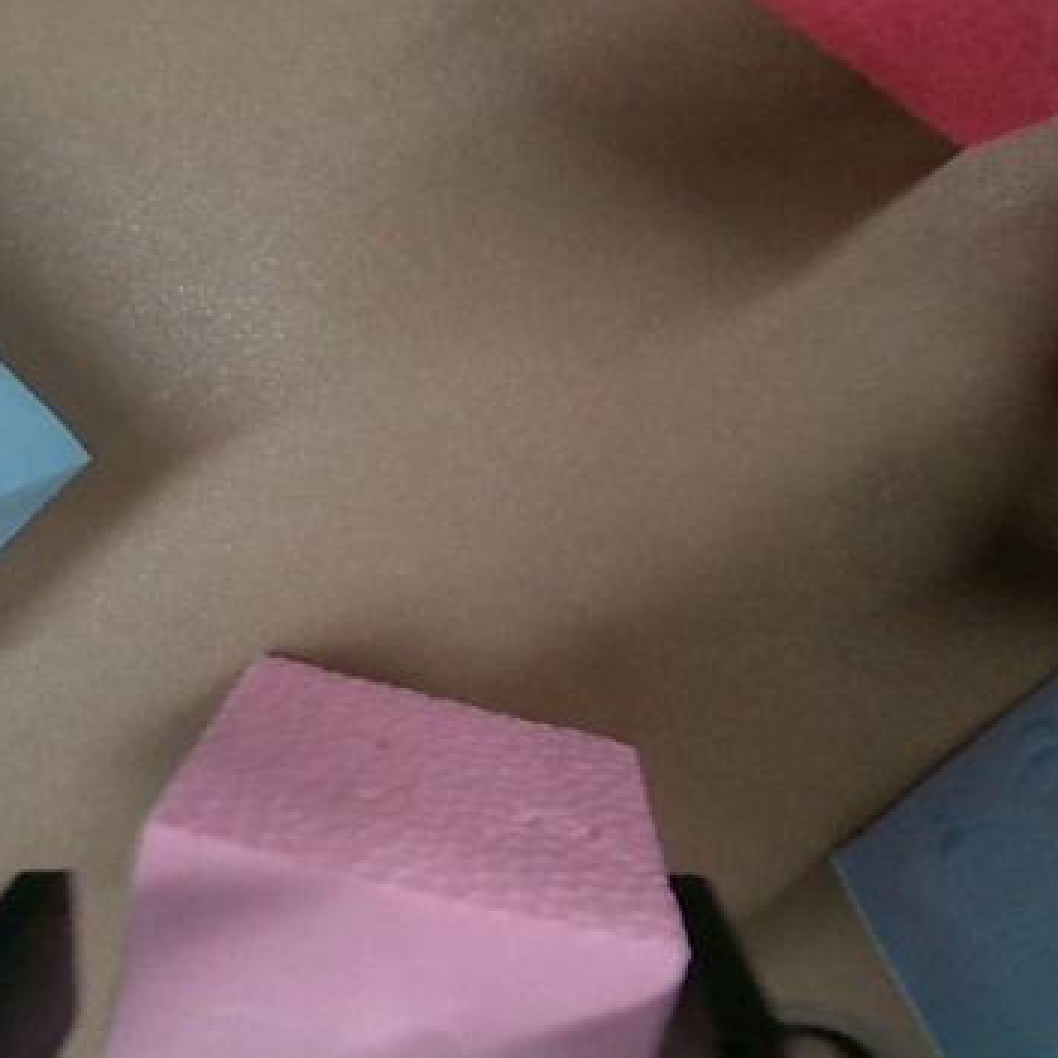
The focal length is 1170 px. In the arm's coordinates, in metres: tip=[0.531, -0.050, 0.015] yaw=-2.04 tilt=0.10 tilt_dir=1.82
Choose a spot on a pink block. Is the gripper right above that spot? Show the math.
Pink block: pixel (392, 987)
Spot straight below the gripper: (360, 955)
Offset right in the picture ≈ 0.009 m
Offset up in the picture ≈ 0.018 m (measured in the arm's xy plane; from this camera angle, the point appears below the landing spot)
Picture right, in the arm's axes = (cos(yaw), sin(yaw)) = (cos(-2.04), sin(-2.04)) = (-0.452, -0.892)
Picture up, in the arm's axes = (-sin(yaw), cos(yaw)) = (0.892, -0.452)
Move = offset right · picture right + offset up · picture up = 0.009 · (-0.452, -0.892) + 0.018 · (0.892, -0.452) = (0.012, -0.016) m
Target = tip + move = (0.531, -0.050) + (0.012, -0.016) = (0.543, -0.066) m
Distance to move = √(0.012² + (-0.016)²) = 0.02000 m
Lined up (within 0.02 m)? 0.02000 ≥ 0.02, so no
